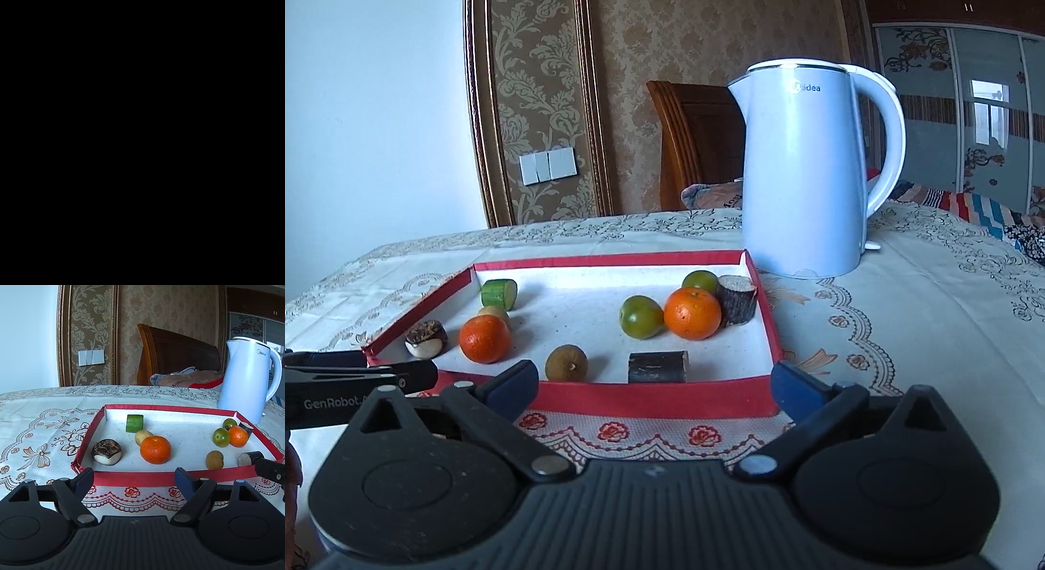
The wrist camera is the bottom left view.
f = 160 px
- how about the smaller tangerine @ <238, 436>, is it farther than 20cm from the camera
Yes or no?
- yes
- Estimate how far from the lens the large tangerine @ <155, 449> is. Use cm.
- 22cm
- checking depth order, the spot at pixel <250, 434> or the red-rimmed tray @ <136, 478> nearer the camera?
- the red-rimmed tray @ <136, 478>
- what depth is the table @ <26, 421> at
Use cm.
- 33cm
